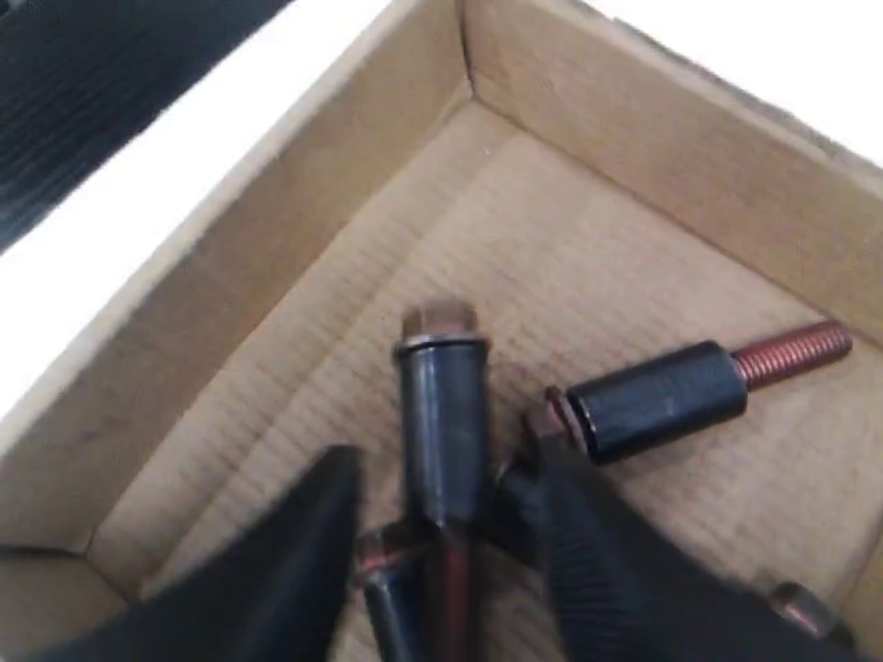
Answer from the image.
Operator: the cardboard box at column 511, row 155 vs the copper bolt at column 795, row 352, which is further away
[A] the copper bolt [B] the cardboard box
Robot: B
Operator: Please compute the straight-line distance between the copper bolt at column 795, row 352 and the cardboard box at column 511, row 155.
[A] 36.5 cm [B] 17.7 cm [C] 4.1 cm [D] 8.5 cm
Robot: D
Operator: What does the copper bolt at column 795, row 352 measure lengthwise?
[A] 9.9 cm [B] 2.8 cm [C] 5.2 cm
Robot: B
